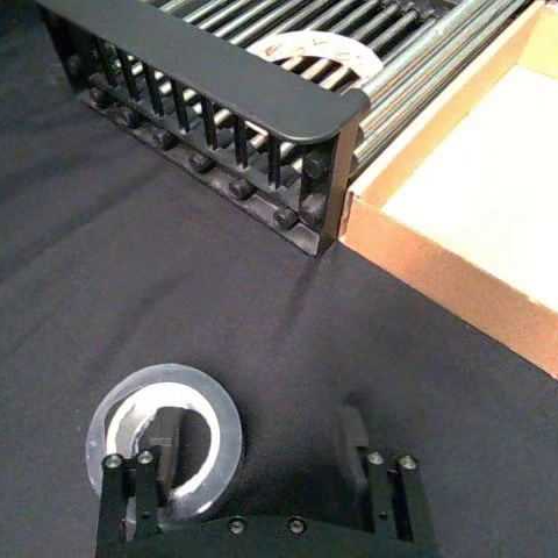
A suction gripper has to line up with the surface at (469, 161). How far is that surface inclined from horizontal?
about 1 deg
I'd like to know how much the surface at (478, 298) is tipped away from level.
about 90 deg
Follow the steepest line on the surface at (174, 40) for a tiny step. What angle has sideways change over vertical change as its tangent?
about 89 deg
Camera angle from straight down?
about 32 deg
